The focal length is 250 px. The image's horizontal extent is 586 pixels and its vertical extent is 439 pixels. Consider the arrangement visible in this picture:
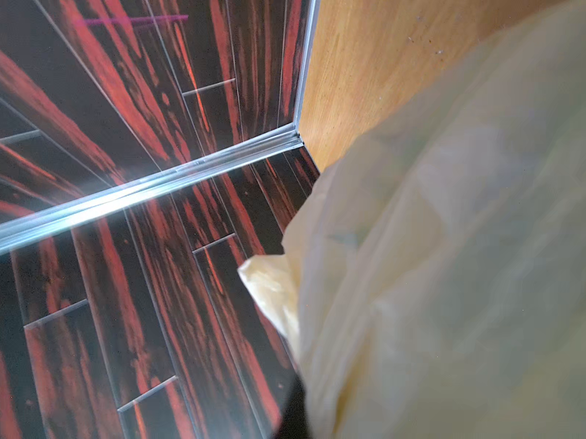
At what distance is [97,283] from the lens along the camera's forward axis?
607mm

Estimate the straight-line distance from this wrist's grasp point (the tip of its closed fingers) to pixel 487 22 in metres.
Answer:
0.30

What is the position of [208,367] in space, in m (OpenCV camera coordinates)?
(-0.186, 0.311, 0.578)

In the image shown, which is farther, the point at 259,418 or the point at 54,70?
the point at 259,418

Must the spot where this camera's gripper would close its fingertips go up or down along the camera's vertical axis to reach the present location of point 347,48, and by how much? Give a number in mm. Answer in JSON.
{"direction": "up", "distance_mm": 313}

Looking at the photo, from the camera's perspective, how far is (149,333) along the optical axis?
58.6 cm

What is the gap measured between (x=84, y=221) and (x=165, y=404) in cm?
43.7

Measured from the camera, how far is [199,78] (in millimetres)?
486

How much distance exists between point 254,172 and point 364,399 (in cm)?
70.9

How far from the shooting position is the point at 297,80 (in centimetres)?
61.6

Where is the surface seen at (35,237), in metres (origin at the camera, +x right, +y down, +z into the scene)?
(-0.581, 0.039, 0.620)

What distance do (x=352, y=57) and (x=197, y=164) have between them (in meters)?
0.48

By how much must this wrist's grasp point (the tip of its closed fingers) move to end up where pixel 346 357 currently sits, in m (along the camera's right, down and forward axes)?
(0.005, -0.005, -0.009)

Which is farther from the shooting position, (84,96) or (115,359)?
(115,359)

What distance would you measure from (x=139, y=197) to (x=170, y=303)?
26.5 cm

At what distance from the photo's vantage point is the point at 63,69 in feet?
1.24

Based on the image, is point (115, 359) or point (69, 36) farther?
point (115, 359)

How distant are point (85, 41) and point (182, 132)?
22.7cm

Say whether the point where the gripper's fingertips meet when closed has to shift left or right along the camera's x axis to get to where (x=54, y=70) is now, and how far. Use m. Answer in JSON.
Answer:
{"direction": "left", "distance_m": 0.343}

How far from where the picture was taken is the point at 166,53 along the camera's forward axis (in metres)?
0.42

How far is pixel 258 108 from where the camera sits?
637 millimetres

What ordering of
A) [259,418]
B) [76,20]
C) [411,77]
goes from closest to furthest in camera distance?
1. [411,77]
2. [76,20]
3. [259,418]

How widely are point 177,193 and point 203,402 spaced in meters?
0.47

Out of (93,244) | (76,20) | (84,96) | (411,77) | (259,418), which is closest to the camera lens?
(411,77)

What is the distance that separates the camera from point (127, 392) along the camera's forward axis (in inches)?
21.62

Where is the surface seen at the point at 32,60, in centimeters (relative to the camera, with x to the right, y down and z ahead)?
(-33.9, -19.4, 35.6)

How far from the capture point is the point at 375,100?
37.6 centimetres
